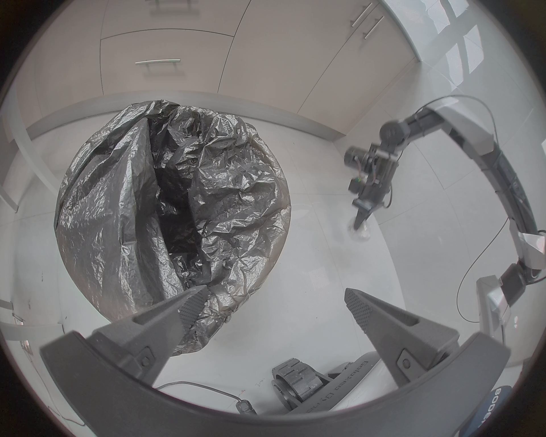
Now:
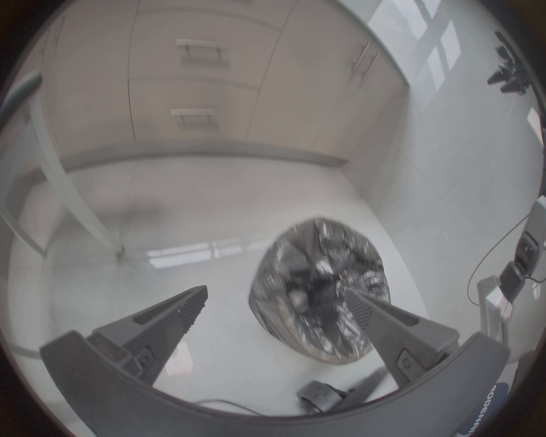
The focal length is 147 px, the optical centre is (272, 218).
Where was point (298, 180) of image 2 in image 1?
[278, 144]
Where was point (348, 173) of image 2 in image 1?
[342, 148]
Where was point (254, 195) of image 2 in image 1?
hidden
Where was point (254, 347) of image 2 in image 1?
hidden
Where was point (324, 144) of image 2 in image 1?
[314, 109]
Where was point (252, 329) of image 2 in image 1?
hidden
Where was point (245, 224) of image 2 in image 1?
hidden
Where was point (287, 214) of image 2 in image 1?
hidden
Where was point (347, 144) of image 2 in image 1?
[343, 114]
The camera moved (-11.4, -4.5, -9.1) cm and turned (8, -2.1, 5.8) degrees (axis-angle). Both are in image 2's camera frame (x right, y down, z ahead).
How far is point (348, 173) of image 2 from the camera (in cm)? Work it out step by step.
Match in image 1: (342, 148)
Lens distortion: too large to triangulate
Depth by eye ≈ 98.7 cm
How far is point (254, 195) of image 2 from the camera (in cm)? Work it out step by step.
Match in image 1: hidden, so can't triangulate
Depth by eye ≈ 57.8 cm
